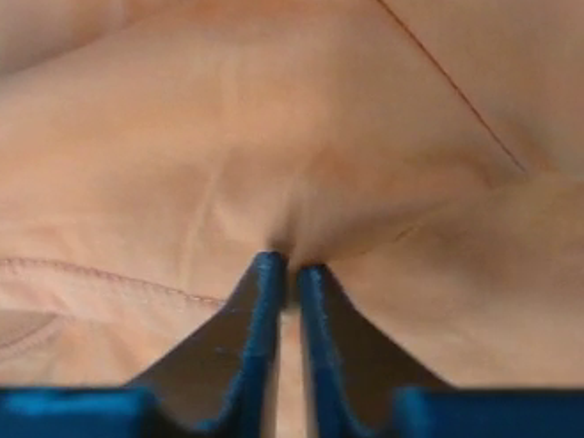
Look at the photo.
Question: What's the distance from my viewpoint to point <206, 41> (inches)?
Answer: About 5.9 in.

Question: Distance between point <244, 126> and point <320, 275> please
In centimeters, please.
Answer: Roughly 4.1 cm.

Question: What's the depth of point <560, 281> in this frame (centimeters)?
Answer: Point <560, 281> sits about 13.9 cm away.

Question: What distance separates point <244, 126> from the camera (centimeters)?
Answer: I'd estimate 15.3 cm.

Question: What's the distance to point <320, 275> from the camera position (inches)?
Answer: Somewhere near 5.2 in.

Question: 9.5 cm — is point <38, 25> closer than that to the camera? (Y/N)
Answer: N

